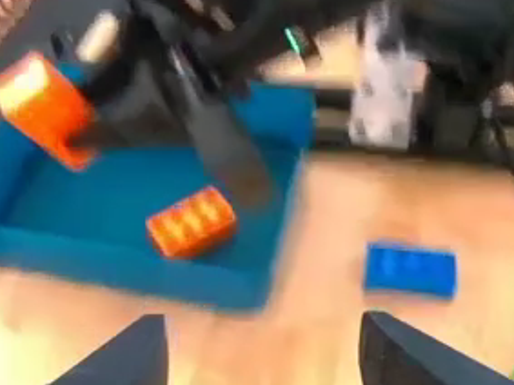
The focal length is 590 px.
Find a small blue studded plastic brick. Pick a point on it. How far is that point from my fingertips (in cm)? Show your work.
Where the fingertips would meet: pixel (263, 350), depth ≈ 11.0 cm
Small blue studded plastic brick: pixel (404, 267), depth ≈ 41.8 cm
Forward = object depth - fingertip depth = 41.8 - 11.0 = 30.8 cm
Right of the fingertips ≈ 12.9 cm
Down from the fingertips ≈ -0.5 cm
Straight-line distance = √(forward² + right² + down²) = √(30.8² + 12.9² + (-0.5)²) = 33.4 cm
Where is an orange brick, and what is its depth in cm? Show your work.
Location: (193, 226)
Edge pixels: (181, 202), (205, 251)
Apparent span = √((205 - 181)² + (251 - 202)²) = 55 px
Physical span ≈ 4.5 cm
Distance from the camera = focal length × physical span / apparent span = 590 × 4.5 / 55 = 48.3 cm
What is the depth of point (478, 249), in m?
0.442
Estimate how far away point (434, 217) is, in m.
0.465
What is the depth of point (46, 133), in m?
0.322
